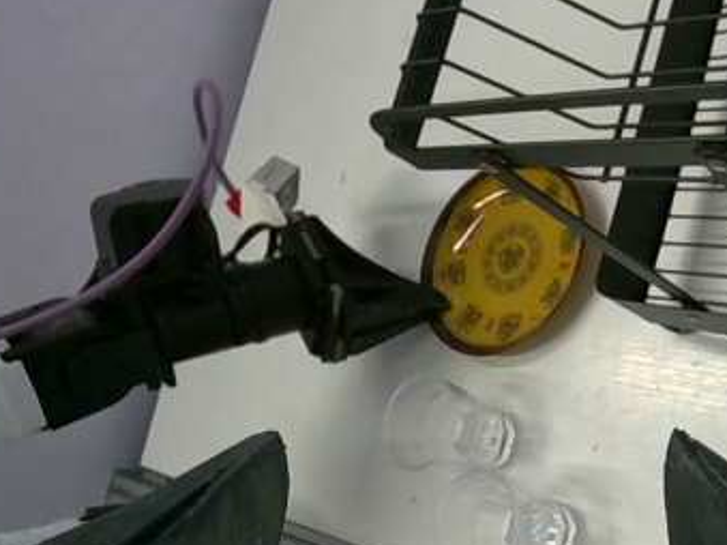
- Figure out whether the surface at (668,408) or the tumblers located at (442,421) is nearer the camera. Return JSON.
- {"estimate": "surface at (668,408)"}
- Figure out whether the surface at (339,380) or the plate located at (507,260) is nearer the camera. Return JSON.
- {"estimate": "plate located at (507,260)"}
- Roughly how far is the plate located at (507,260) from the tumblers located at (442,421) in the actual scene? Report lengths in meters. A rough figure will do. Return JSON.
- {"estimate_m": 0.13}
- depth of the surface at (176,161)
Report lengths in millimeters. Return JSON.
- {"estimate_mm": 996}
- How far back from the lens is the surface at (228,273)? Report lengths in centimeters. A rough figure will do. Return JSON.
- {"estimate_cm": 61}
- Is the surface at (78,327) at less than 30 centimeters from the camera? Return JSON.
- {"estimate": false}
